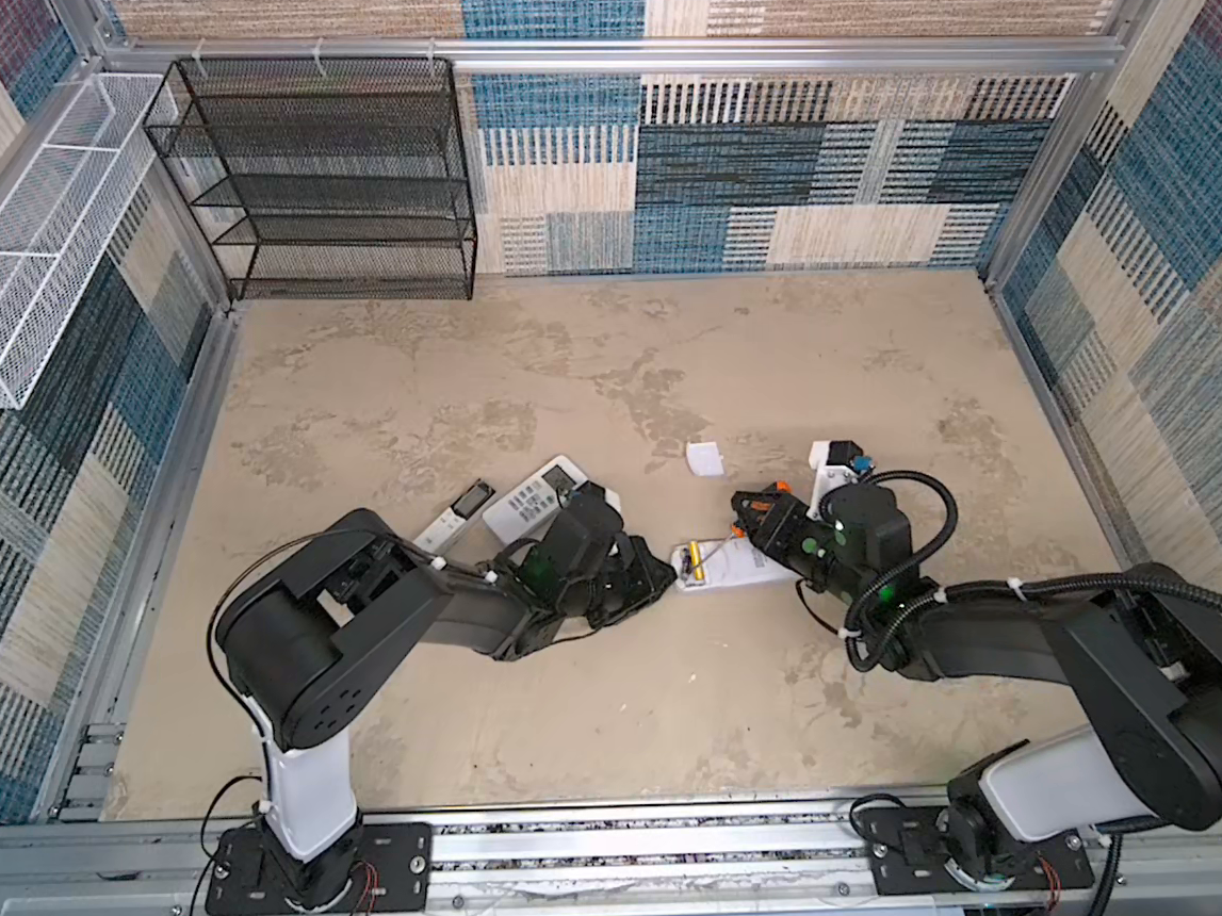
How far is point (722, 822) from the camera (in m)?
0.782
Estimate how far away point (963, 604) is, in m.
0.657
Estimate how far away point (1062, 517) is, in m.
0.997
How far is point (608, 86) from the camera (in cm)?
104.0
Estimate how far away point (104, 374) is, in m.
0.969
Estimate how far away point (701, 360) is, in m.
1.149
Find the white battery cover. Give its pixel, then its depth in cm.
(704, 457), 104.1 cm
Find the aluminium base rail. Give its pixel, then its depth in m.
(731, 889), 0.738 m
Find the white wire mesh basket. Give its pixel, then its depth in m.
(11, 283), 0.755 m
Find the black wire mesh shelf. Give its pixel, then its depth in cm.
(320, 177), 112.5 cm
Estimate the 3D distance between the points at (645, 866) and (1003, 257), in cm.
99.1
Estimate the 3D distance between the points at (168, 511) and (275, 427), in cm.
16.2
